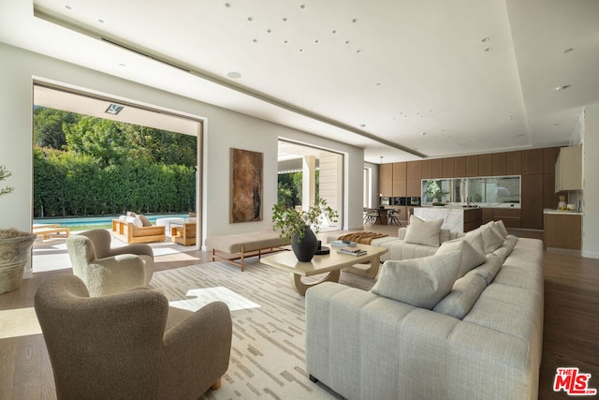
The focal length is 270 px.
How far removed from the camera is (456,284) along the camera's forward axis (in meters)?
1.63

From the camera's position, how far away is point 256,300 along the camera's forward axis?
120 inches

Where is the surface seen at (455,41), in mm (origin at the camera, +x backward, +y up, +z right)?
(-3445, 2029, 1999)

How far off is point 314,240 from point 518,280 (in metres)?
1.78

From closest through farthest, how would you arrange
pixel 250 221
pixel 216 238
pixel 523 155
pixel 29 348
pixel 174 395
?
pixel 174 395 → pixel 29 348 → pixel 216 238 → pixel 250 221 → pixel 523 155

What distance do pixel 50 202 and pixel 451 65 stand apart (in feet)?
42.5

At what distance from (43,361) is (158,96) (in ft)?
14.5

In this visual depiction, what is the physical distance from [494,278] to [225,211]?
5.12m

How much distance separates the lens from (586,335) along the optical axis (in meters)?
2.31

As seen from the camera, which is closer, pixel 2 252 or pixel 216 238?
pixel 2 252

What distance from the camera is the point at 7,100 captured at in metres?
3.54

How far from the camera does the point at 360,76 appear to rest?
14.7 feet

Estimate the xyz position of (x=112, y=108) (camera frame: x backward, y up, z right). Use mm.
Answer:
(-5387, 1839, -3744)

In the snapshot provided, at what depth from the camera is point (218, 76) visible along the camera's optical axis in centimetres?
459

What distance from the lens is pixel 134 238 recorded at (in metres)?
6.56

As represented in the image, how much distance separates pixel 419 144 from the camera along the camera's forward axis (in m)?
9.79

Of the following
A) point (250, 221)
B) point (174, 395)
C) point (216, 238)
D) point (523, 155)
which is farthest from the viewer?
point (523, 155)

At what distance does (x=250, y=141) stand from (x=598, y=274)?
267 inches

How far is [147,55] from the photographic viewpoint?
3.74 m

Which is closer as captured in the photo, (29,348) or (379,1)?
(29,348)

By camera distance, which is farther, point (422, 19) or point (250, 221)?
point (250, 221)

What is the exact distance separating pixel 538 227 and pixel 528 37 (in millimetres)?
9450

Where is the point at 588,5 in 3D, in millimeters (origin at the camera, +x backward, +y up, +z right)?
(-2561, 1856, 2752)
